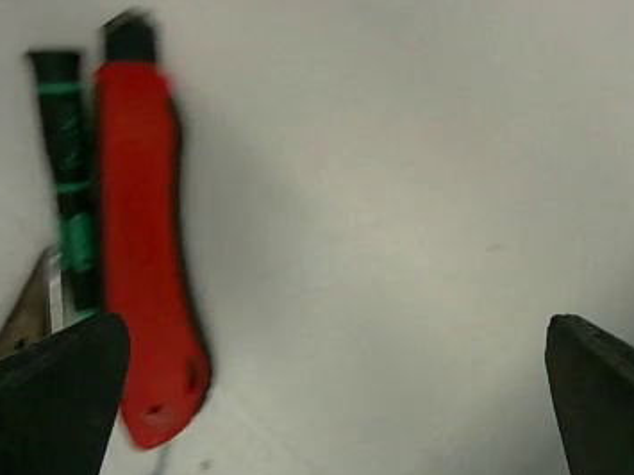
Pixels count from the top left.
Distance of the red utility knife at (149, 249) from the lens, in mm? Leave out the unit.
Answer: 255
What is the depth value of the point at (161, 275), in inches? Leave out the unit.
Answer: 10.1
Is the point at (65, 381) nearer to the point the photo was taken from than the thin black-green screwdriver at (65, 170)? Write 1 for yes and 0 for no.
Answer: 1
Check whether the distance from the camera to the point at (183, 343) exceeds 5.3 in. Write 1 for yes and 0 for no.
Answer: 1
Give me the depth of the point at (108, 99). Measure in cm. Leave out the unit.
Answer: 24.9
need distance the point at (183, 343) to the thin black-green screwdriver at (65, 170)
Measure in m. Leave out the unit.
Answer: 0.075
